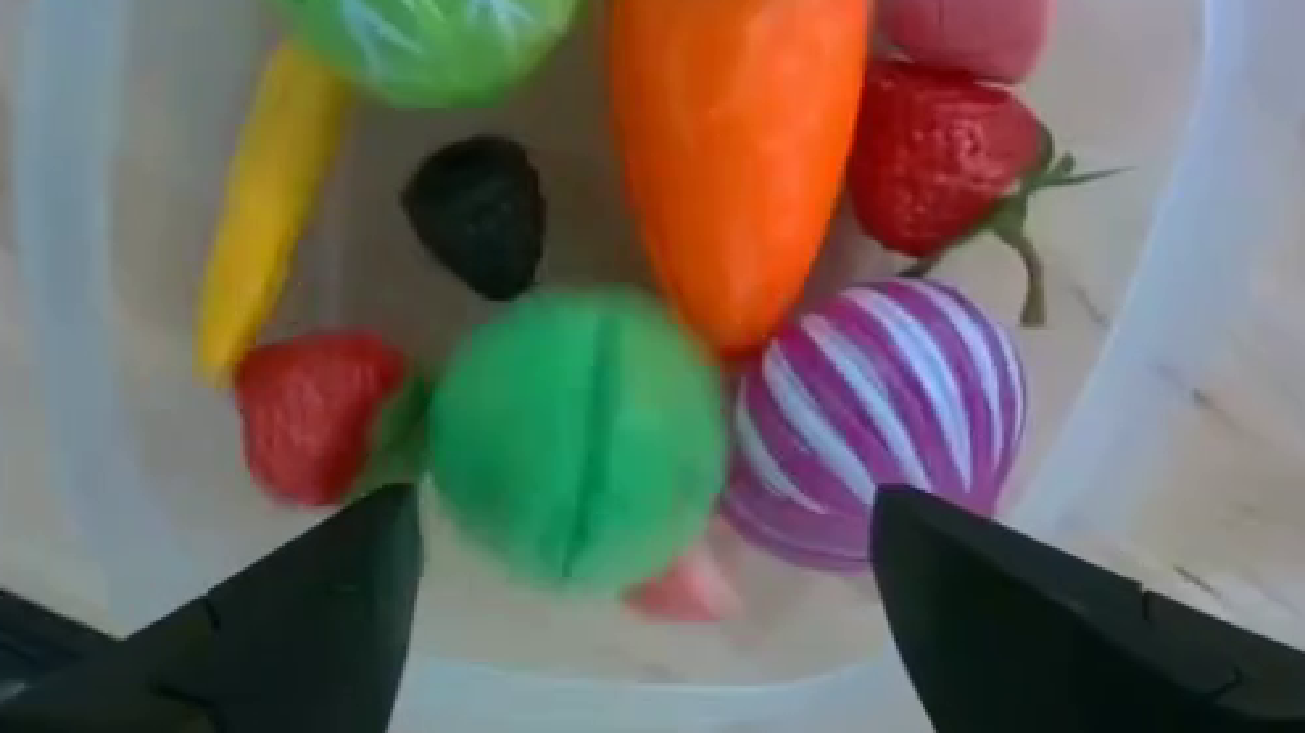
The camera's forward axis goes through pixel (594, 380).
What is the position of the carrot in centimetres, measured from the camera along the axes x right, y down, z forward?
(2.1, -4.1, 12.7)

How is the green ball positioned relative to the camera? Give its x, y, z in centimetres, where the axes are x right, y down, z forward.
(-0.2, 0.9, 12.8)

